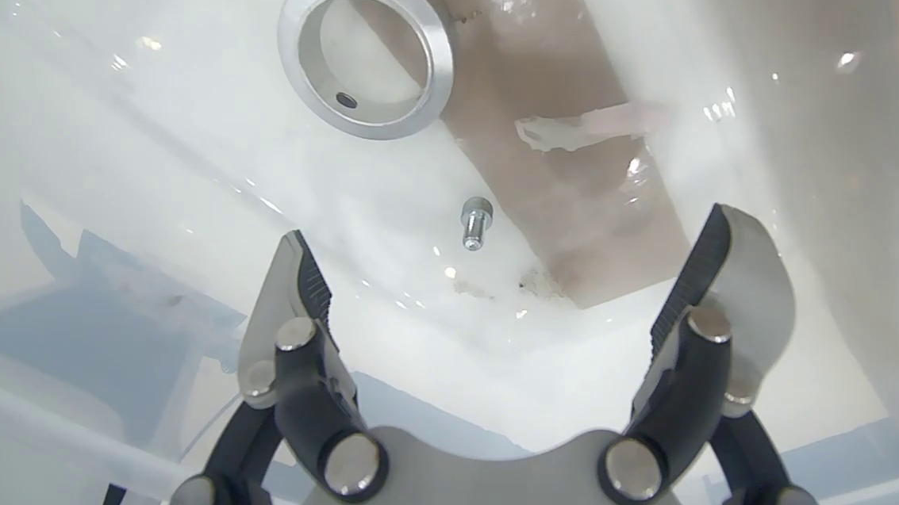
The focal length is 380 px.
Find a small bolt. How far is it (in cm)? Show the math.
Location: (472, 225)
Edges: (476, 197), (476, 250)
Size in the image = 250 − 197 = 53 px
Actual size ≈ 2.2 cm
Distance = focal length × actual size ÷ size in the image = 380 × 2.2 ÷ 53 = 15.8 cm
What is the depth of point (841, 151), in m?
0.14
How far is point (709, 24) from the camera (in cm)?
11.5
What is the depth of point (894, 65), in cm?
11.5
